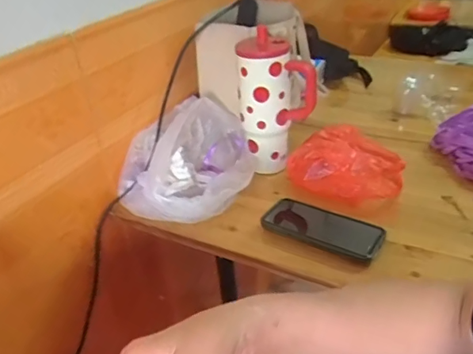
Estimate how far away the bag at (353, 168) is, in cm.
74.9
